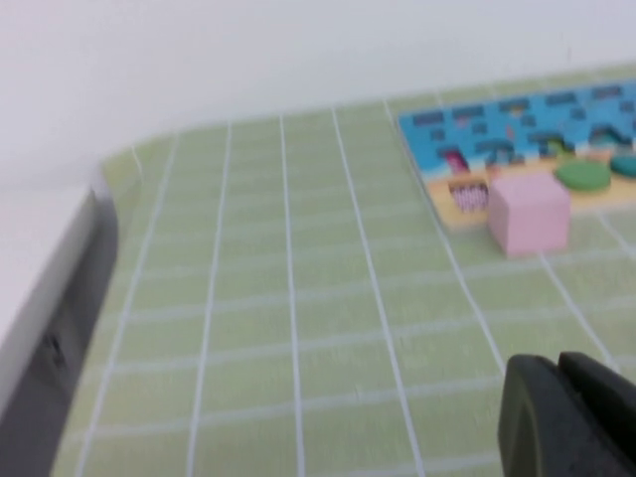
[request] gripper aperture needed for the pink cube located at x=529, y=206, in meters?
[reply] 0.048
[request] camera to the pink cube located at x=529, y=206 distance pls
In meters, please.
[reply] 0.349
